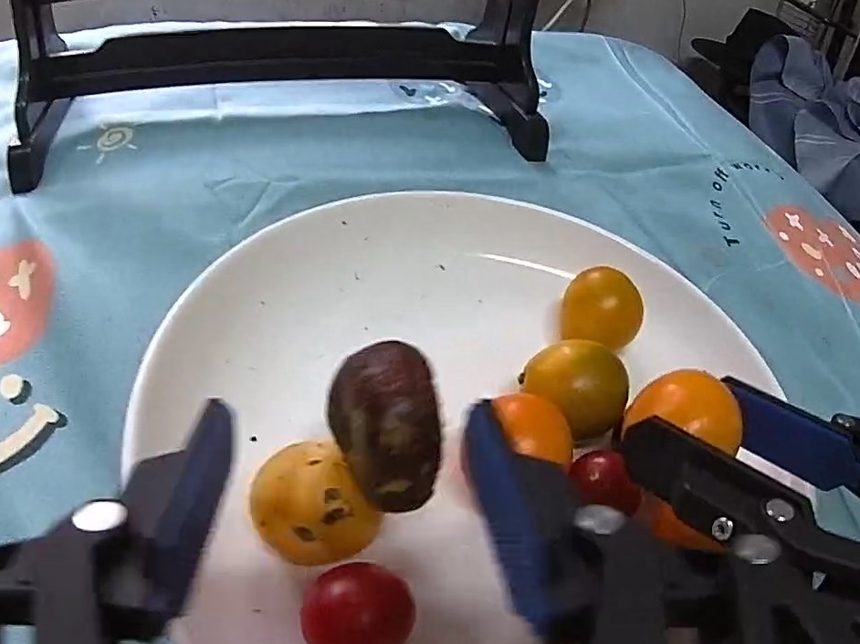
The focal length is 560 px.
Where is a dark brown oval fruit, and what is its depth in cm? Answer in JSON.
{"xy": [384, 422], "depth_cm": 11.4}
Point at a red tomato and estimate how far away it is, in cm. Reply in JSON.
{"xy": [359, 612], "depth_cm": 12.2}
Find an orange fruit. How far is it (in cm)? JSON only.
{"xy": [537, 431], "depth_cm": 16.2}
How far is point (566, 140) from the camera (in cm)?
39.0
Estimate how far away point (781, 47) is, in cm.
79.4
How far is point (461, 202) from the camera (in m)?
0.268
